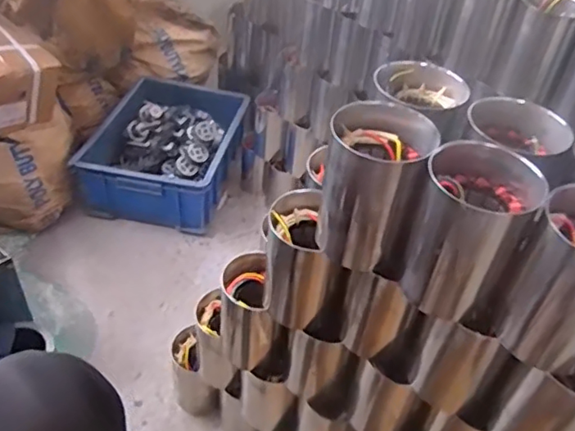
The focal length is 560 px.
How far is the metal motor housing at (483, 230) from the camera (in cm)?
50.6
